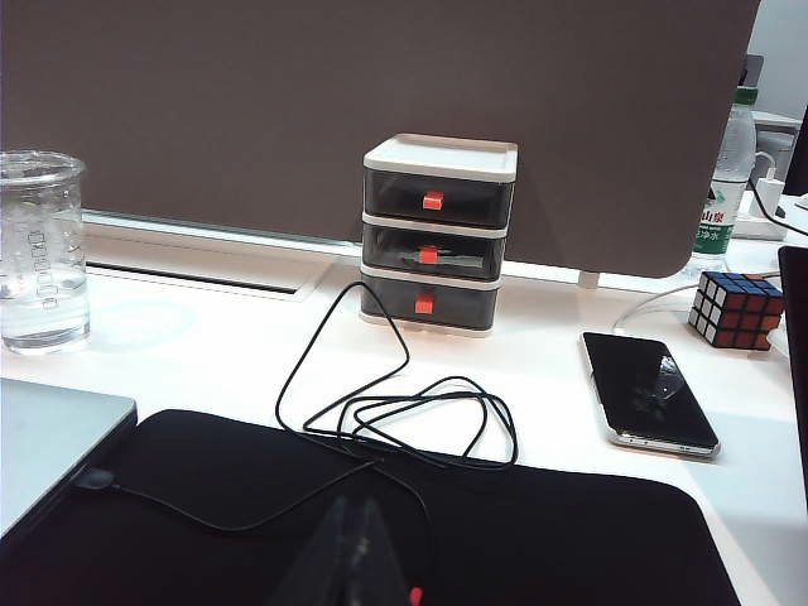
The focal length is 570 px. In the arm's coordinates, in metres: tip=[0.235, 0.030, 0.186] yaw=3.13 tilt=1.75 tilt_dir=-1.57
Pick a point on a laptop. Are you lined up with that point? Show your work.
Laptop: at (57, 429)
Spot straight below the gripper: below the picture
Gap right in the picture ≈ -0.198 m
Gap up in the picture ≈ 0.216 m
Picture right, in the arm's axes = (cos(yaw), sin(yaw)) = (cos(3.13), sin(3.13)) = (-1.000, 0.012)
Picture up, in the arm's axes = (-sin(yaw), cos(yaw)) = (-0.012, -1.000)
Move = gap right × picture right + gap up × picture up = -0.198 × (-1.000, 0.012) + 0.216 × (-0.012, -1.000) = (0.195, -0.218) m
Target = tip + move = (0.235, 0.030) + (0.195, -0.218) = (0.430, -0.188) m
Length of the move = √(0.195² + (-0.218)²) = 0.292 m
Lined up (within 0.02 m)? 0.292 ≥ 0.02, so no
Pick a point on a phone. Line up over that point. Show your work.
Phone: at (652, 410)
Spot straight below the gripper: below the picture
Gap right in the picture ≈ 0.194 m
Gap up in the picture ≈ 0.297 m
Picture right, in the arm's axes = (cos(yaw), sin(yaw)) = (cos(3.13), sin(3.13)) = (-1.000, 0.012)
Picture up, in the arm's axes = (-sin(yaw), cos(yaw)) = (-0.012, -1.000)
Move = gap right × picture right + gap up × picture up = 0.194 × (-1.000, 0.012) + 0.297 × (-0.012, -1.000) = (-0.198, -0.295) m
Target = tip + move = (0.235, 0.030) + (-0.198, -0.295) = (0.037, -0.265) m
Length of the move = √((-0.198)² + (-0.295)²) = 0.355 m
Lined up before moving (within 0.02 m)? 0.355 ≥ 0.02, so no
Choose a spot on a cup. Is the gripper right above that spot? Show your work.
Cup: at (43, 274)
Spot straight below the gripper: below the picture
Gap right in the picture ≈ -0.271 m
Gap up in the picture ≈ 0.335 m
Picture right, in the arm's axes = (cos(yaw), sin(yaw)) = (cos(3.13), sin(3.13)) = (-1.000, 0.012)
Picture up, in the arm's axes = (-sin(yaw), cos(yaw)) = (-0.012, -1.000)
Move = gap right × picture right + gap up × picture up = -0.271 × (-1.000, 0.012) + 0.335 × (-0.012, -1.000) = (0.267, -0.338) m
Target = tip + move = (0.235, 0.030) + (0.267, -0.338) = (0.502, -0.308) m
Length of the move = √(0.267² + (-0.338)²) = 0.431 m
Lined up (within 0.02 m)? 0.431 ≥ 0.02, so no
